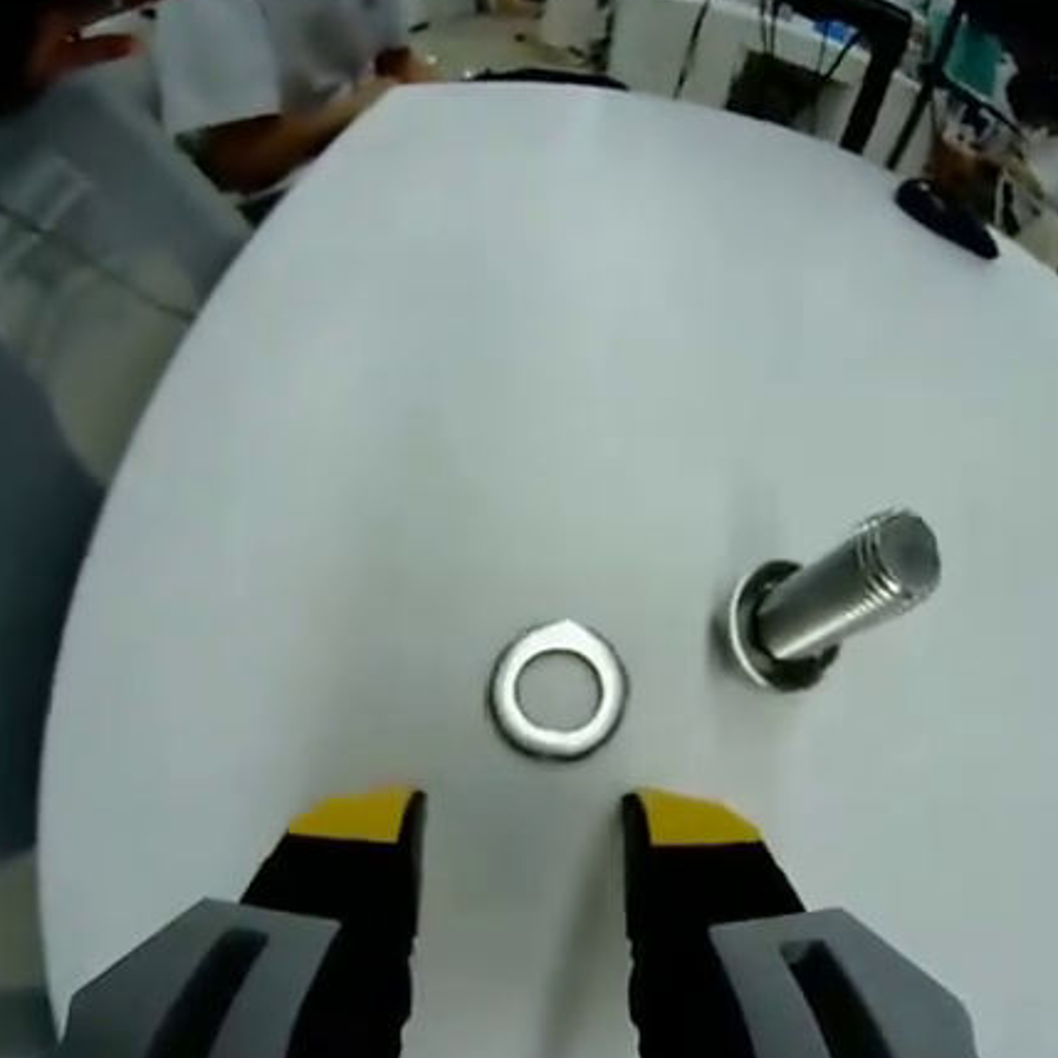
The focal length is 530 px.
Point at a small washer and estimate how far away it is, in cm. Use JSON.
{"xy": [567, 636], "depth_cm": 13.5}
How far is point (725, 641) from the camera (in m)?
0.13
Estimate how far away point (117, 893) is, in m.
0.11
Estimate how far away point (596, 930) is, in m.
0.11
